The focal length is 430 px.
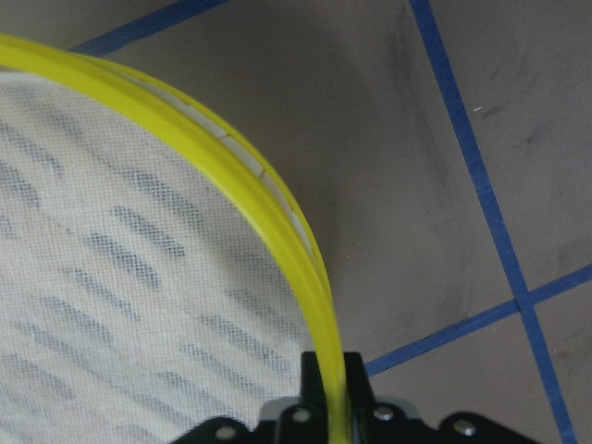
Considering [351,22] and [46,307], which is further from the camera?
[351,22]

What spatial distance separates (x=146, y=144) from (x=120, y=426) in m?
0.108

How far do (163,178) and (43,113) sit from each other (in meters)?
0.041

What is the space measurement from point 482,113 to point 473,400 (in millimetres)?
184

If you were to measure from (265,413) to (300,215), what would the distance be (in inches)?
2.79

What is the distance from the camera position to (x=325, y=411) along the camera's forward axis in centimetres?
12.0

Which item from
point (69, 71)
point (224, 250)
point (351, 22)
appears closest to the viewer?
point (69, 71)

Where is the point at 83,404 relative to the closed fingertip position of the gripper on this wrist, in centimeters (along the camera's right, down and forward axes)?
(-9.3, 1.0, 0.1)

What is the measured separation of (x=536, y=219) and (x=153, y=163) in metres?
0.230

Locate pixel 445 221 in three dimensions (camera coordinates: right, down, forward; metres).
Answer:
(0.087, 0.001, 0.258)

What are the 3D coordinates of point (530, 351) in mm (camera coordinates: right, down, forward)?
(148, 86, 276)

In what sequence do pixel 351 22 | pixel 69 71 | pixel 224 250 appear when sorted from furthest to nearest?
pixel 351 22 → pixel 224 250 → pixel 69 71

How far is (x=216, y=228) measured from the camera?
0.473 feet

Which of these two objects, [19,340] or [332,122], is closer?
[19,340]

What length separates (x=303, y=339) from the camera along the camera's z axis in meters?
0.152

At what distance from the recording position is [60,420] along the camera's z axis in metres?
0.161

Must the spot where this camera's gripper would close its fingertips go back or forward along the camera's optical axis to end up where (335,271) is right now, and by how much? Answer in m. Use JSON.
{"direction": "forward", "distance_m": 0.099}

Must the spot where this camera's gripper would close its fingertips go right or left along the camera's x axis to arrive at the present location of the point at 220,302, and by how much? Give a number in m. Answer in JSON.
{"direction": "left", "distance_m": 0.039}

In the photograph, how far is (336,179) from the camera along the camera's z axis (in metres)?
0.250

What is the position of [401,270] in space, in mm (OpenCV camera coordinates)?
(61, 31, 261)

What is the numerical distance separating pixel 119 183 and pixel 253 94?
0.118 meters

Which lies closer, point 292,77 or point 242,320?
point 242,320

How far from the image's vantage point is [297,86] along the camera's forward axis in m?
0.240

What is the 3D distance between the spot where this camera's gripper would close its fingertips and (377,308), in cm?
11.1

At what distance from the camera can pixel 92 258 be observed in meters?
0.147

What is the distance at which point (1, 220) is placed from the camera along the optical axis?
0.467ft

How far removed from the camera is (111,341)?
15.5 cm
